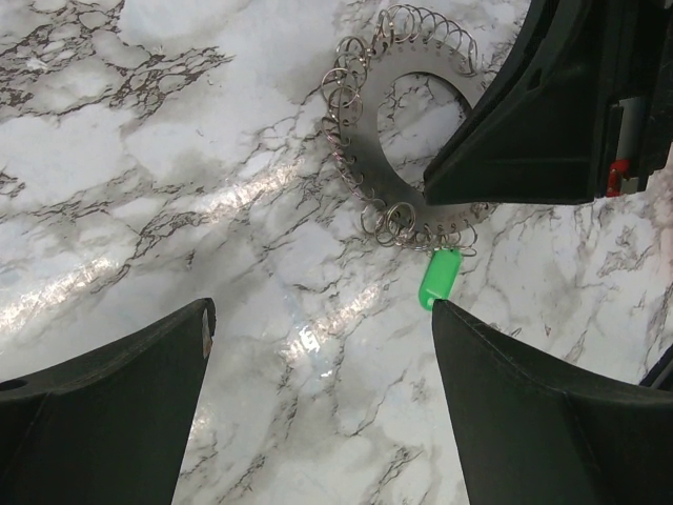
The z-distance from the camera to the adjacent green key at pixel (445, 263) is 27.9 cm.
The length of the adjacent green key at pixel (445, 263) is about 4.3 cm.
